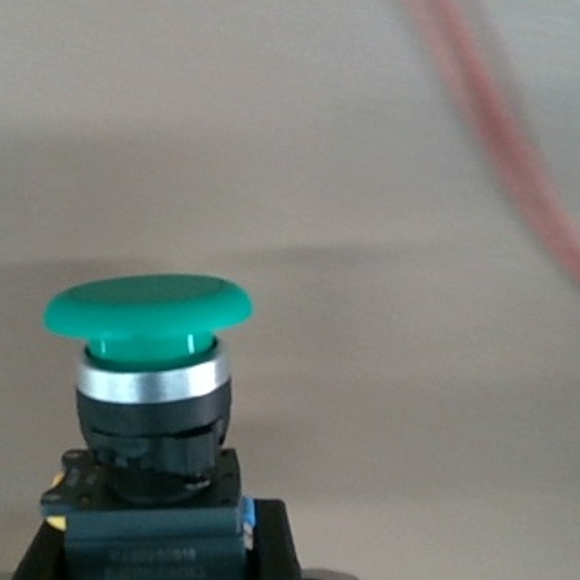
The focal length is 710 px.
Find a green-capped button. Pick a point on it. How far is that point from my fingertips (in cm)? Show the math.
Where the fingertips would meet: at (168, 539), depth ≈ 16.4 cm
Green-capped button: at (144, 320), depth ≈ 12.0 cm
Ahead = object depth − fingertip depth = 12.0 − 16.4 = -4.4 cm
Right of the fingertips ≈ -0.1 cm
Down from the fingertips ≈ -5.4 cm
Distance = √(ahead² + right² + down²) = √((-4.4)² + (-0.1)² + (-5.4)²) = 7.0 cm
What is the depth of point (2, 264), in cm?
19.2
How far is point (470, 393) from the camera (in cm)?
20.5
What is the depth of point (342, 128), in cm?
18.3
